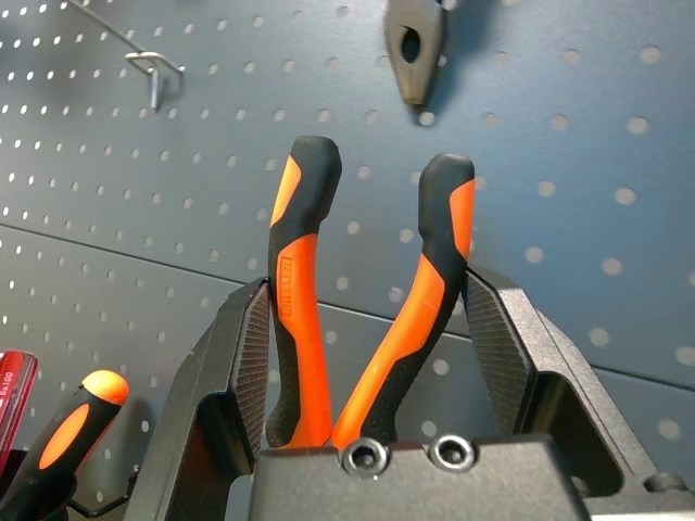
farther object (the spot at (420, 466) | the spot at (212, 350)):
spot at (212, 350)
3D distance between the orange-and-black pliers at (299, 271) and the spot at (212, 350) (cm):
3.2
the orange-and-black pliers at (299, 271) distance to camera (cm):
11.8
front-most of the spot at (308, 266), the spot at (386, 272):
spot at (308, 266)
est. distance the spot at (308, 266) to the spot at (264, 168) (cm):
9.6
